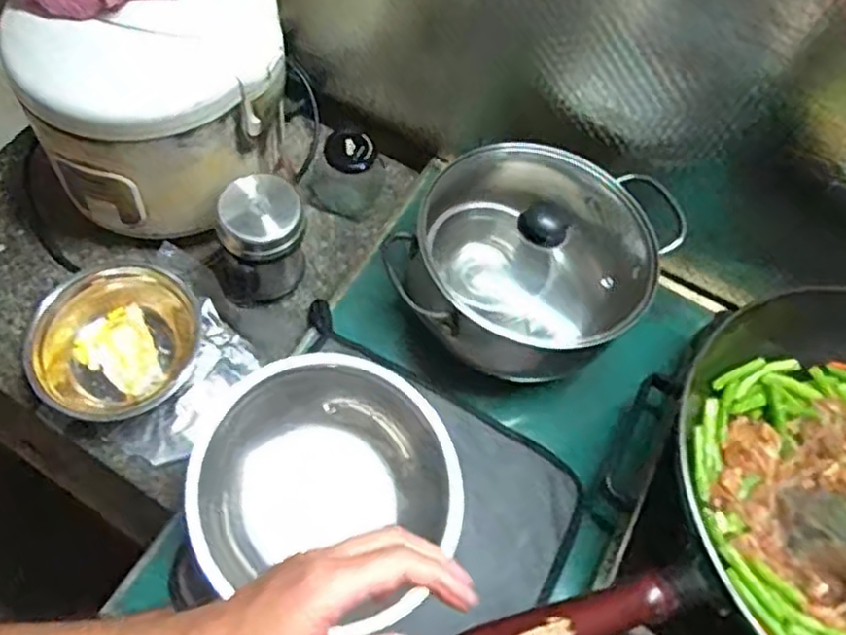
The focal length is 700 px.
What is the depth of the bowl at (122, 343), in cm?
69.8
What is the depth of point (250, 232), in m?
0.67
